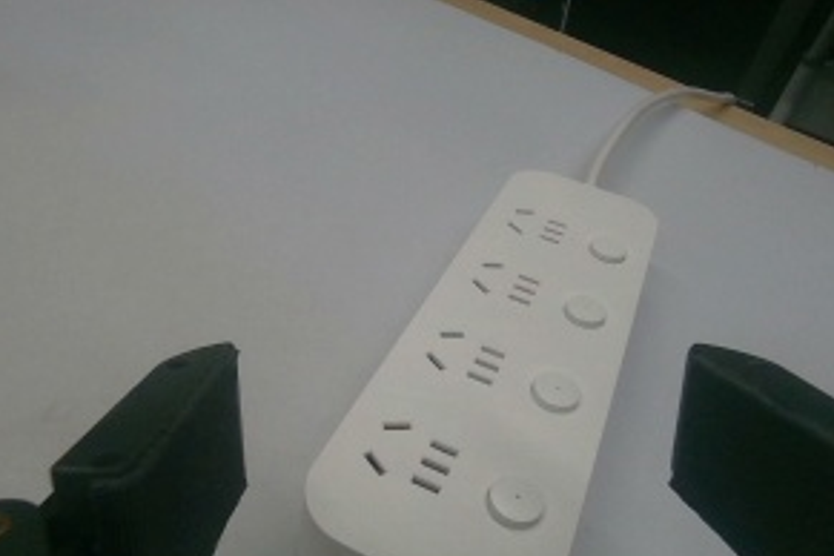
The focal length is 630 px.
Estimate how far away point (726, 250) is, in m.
0.311
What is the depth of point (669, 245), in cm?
30.7
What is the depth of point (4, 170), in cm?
28.4
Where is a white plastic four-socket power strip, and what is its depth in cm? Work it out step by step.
Location: (445, 485)
Edges: (362, 394), (590, 461)
Size in the image = √((590 − 362)² + (461 − 394)²) = 238 px
Actual size ≈ 6.5 cm
Distance = focal length × actual size ÷ size in the image = 630 × 6.5 ÷ 238 = 17.2 cm
